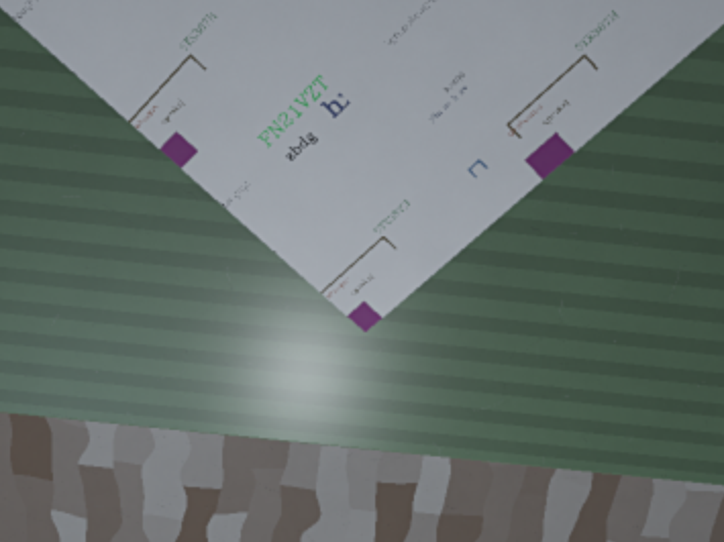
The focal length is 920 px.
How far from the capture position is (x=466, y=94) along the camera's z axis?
382mm

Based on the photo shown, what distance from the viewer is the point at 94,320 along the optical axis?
42.8 centimetres

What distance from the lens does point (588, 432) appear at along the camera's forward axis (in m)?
0.45

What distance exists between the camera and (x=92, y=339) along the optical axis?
0.43 metres

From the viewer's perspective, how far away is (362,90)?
1.251 feet

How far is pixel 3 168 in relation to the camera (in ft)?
1.30

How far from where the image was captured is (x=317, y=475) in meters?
1.20

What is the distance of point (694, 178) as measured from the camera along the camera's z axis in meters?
0.40

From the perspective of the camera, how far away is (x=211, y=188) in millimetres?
400
